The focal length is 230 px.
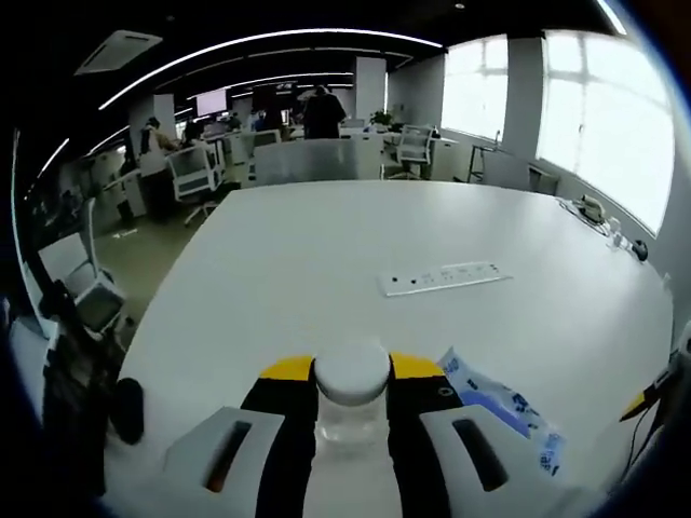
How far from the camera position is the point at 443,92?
334.9 cm

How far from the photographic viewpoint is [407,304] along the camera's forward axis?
1.123ft

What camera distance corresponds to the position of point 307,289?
365 mm

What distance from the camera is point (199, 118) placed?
2.257m

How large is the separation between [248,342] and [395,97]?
22.581 ft

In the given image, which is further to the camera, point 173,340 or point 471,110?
point 471,110

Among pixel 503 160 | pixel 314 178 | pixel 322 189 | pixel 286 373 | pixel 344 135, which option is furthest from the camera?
pixel 344 135

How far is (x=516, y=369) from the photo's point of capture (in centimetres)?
23.0

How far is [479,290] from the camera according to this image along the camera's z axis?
1.193 ft

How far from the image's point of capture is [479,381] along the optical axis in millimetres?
216

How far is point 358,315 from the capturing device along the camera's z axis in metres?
0.325

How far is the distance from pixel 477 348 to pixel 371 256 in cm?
26.0

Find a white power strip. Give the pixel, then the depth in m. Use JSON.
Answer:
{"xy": [443, 280], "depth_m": 0.389}

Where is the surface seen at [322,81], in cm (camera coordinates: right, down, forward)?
(-75.4, -441.1, 448.4)

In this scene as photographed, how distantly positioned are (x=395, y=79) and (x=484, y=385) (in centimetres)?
718.5

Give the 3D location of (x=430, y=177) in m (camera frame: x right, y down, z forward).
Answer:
(1.147, -1.157, 3.078)

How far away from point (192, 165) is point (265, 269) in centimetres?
231.7

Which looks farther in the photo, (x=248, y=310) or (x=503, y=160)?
(x=503, y=160)

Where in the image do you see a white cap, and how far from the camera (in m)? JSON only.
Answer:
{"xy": [351, 394], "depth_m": 0.081}
